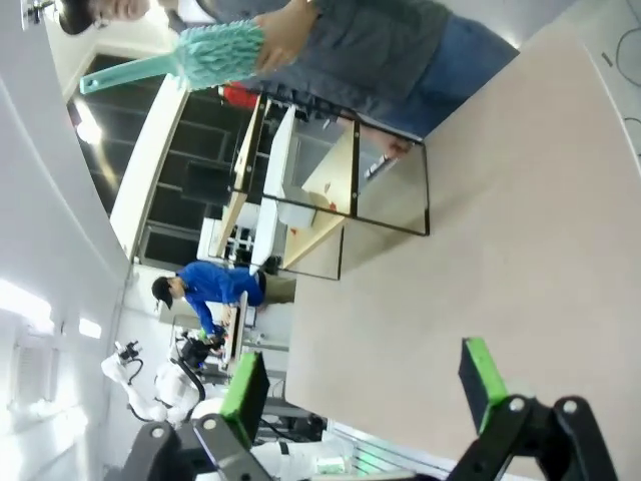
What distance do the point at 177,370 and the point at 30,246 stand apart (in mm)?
2027

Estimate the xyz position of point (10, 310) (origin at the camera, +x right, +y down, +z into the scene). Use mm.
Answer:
(-2176, 432, 1952)

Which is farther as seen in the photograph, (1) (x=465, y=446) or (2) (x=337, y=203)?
(2) (x=337, y=203)

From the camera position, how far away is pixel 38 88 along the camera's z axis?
5.496 ft

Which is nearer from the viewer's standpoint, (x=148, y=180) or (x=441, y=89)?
(x=441, y=89)

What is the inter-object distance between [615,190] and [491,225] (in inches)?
8.09

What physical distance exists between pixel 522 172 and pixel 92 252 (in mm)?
4365

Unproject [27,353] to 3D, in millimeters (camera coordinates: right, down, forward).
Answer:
(-2326, 842, 2239)

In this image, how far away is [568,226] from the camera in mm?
352

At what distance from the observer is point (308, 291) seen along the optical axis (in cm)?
118.8

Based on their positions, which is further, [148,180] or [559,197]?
[148,180]

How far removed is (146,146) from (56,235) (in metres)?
3.96

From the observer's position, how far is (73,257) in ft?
10.34

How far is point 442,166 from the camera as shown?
2.052 ft

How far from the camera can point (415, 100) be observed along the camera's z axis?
77.7 cm

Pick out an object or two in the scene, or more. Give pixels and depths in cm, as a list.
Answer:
- shelf (336, 180): 67.2 cm

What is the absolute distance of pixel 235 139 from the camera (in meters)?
6.86

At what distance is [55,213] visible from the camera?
2.54 metres
